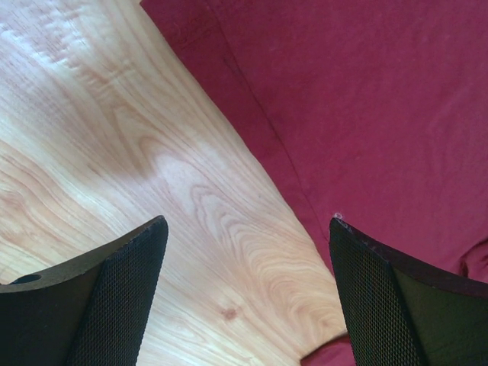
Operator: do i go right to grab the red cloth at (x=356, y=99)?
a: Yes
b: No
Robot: a
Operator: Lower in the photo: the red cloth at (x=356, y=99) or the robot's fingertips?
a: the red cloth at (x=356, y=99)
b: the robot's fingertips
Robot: b
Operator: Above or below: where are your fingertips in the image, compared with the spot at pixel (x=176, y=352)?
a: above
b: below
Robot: a
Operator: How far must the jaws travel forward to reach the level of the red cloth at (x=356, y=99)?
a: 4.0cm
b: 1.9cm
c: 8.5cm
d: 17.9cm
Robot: c
